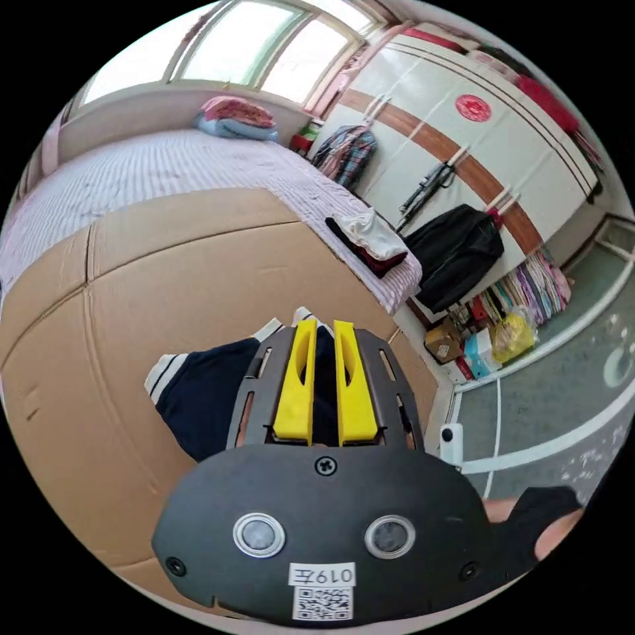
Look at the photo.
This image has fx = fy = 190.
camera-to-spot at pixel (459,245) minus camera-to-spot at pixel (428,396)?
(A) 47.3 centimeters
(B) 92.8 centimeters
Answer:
B
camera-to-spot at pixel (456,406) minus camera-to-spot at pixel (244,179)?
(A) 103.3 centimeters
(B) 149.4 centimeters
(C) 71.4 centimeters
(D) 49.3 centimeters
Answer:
A
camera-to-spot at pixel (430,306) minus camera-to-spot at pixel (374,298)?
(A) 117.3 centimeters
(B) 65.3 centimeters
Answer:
A
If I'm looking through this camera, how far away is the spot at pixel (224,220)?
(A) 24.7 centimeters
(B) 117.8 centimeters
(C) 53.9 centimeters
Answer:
C
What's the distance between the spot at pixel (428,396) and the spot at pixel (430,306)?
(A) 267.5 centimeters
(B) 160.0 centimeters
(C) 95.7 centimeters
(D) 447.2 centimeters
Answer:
B
